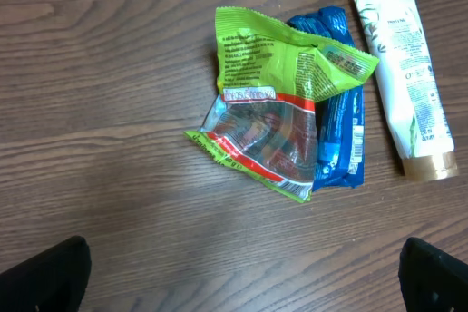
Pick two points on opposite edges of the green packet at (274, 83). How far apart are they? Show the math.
Physical size: about 12.8 cm
Opposite edges: (235, 168), (299, 31)
Size in pixels = sqrt((299 - 235)^2 + (168 - 31)^2) = 151 px
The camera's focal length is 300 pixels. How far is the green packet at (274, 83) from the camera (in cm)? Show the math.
Distance from the camera = focal length * physical size / size in pixels = 300 * 12.8 / 151 = 25.4 cm
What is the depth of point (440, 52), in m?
0.344
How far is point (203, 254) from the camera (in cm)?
28.8
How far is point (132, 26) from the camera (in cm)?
28.4
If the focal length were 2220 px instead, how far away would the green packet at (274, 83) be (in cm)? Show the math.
Distance from the camera = focal length * physical size / size in pixels = 2220 * 12.8 / 151 = 188.2 cm
